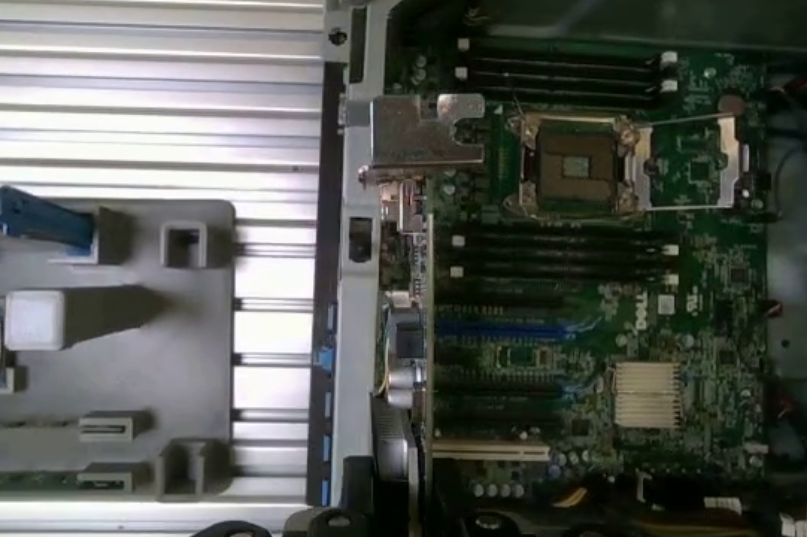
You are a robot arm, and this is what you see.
Suppose the picture is rotated 270 degrees counterclockwise. Is the motherboard at (598, 313) then in the bottom or top half?
1. bottom
2. top
1

In top-left-origin pixel coordinates, would checking whether the y of the CPU socket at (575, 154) exceeds the y of the heatsink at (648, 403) return true?
1. yes
2. no
2

I want a half-size crop that includes the part of the motherboard at (598, 313). Which half do I discard, left or right?
1. right
2. left
2

Suppose the photo is turned upside down. Does the heatsink end up nearer the top than the CPU socket?
1. yes
2. no
1

Which side of the frame should the arm head for if it wants to avoid the heatsink: left or right?
1. left
2. right
1

Would turning the camera left swing it away from or toward the CPU socket?
1. away from
2. toward
1

